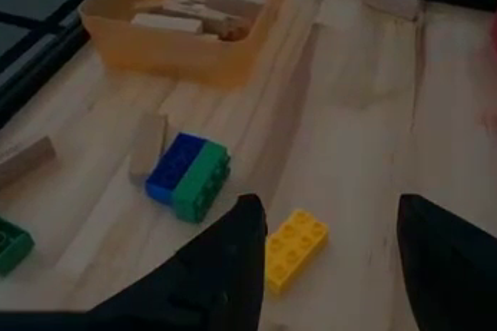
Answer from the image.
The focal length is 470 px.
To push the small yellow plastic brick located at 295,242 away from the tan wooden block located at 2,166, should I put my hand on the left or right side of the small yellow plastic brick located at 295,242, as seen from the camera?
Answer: left
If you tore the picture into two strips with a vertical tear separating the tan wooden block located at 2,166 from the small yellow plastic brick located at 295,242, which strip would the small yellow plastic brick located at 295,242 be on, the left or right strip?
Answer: right
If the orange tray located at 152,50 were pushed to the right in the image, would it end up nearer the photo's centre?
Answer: yes
